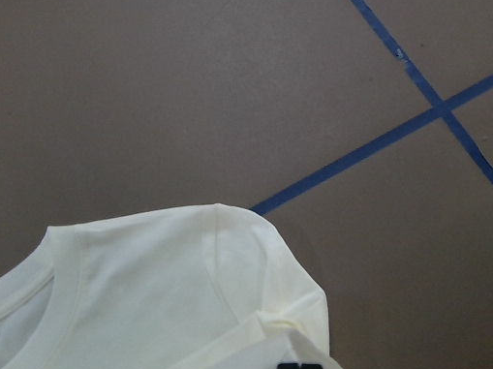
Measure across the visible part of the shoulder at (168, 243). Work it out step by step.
True size ≈ 15.1 cm
Endpoints: (84, 250), (278, 234)
Size in pixels = sqrt((278 - 84)^2 + (250 - 234)^2) = 195 px
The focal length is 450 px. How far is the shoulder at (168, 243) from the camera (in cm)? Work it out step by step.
Distance = focal length * true size / size in pixels = 450 * 15.1 / 195 = 34.8 cm
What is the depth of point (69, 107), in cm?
39.5
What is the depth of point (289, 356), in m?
0.202
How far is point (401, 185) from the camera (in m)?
0.344
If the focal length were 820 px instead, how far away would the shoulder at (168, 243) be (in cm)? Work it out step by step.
Distance = focal length * true size / size in pixels = 820 * 15.1 / 195 = 63.5 cm
